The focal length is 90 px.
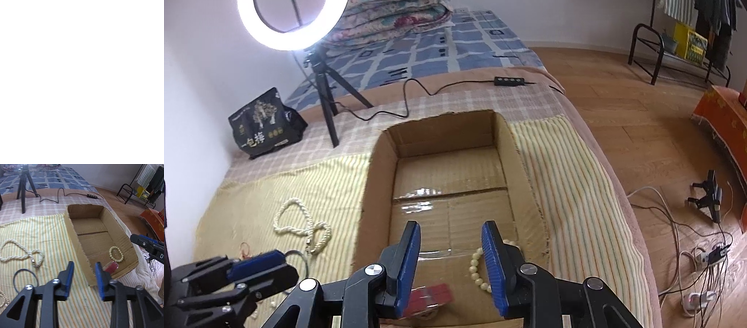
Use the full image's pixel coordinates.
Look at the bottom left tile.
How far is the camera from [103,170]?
1239mm

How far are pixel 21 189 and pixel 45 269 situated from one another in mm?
307

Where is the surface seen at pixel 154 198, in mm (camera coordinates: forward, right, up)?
(1500, 1858, 1185)

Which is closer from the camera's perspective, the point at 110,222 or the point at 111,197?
the point at 110,222

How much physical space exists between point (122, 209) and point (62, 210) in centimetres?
130.2

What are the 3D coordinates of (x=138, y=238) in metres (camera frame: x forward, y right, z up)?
(0.149, 0.109, 0.013)

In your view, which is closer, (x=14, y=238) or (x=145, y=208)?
(x=14, y=238)

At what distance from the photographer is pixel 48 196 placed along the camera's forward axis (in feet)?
1.237

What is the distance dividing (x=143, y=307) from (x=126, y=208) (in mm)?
1710

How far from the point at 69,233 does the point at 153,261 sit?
1113 millimetres

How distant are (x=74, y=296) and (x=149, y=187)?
2627 mm

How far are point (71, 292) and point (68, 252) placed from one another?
0.364 feet

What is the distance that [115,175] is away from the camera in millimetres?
1380

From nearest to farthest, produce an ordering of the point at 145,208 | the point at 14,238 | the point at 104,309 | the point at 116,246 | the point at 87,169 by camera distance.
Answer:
the point at 104,309, the point at 14,238, the point at 116,246, the point at 87,169, the point at 145,208

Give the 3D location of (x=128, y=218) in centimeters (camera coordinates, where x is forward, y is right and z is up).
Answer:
(119.1, 70.0, 40.2)

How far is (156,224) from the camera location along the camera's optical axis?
1.082 m

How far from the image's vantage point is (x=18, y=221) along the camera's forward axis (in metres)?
0.249

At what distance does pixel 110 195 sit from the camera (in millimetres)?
1522

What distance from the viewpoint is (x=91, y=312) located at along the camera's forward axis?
18.2cm

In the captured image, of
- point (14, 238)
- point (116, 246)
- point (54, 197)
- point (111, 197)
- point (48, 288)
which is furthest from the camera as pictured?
point (111, 197)

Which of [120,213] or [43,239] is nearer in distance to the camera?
[43,239]

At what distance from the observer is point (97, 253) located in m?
0.276

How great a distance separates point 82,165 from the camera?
108.4 cm
